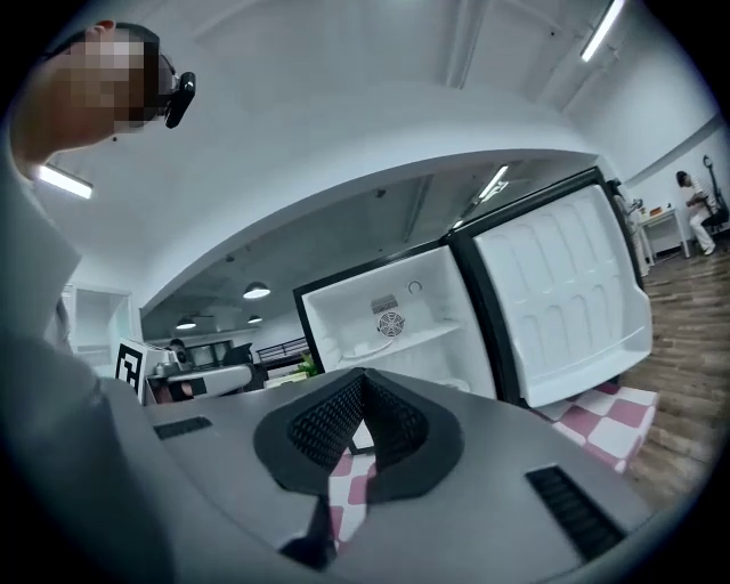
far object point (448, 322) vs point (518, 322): Point (448, 322).
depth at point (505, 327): 29.9 cm.
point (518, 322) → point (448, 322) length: 20.5 cm.
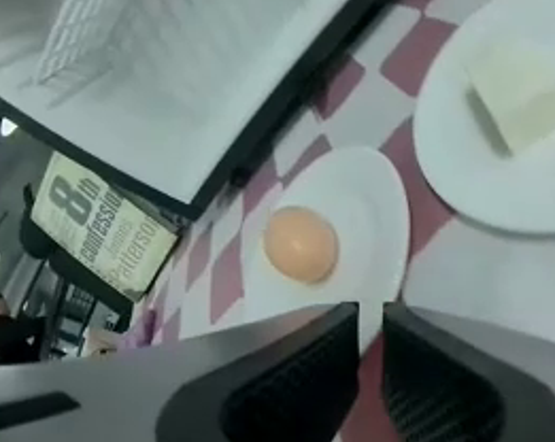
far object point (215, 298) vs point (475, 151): Point (215, 298).
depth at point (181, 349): 8.6 cm.
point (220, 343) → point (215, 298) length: 26.4 cm.
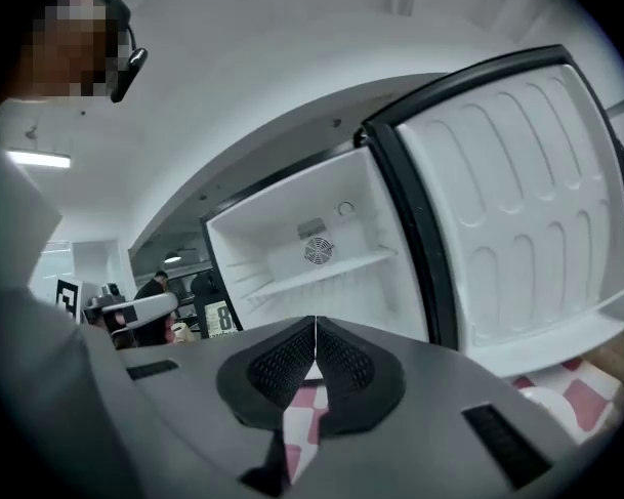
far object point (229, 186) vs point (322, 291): Point (229, 186).
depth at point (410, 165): 16.8 cm.
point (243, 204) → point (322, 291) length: 35.0 cm.
